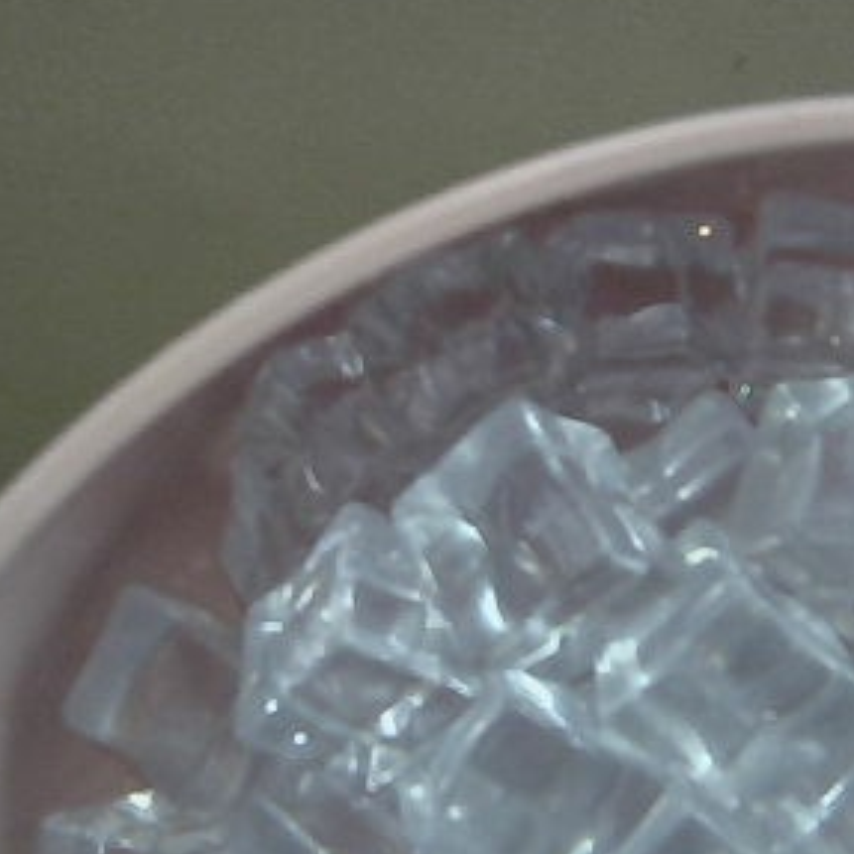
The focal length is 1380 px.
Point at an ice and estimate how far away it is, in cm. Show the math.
Position in the image: (153, 688)
Edge pixels: (140, 768), (214, 619)
Size in pixels = √((214 − 140)² + (768 − 619)²) = 166 px
Real size ≈ 2.1 cm
Depth = focal length × real size / size in pixels = 1380 × 2.1 / 166 = 17.5 cm
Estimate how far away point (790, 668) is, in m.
0.16
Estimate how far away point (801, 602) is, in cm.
16.0
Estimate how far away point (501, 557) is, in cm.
15.9
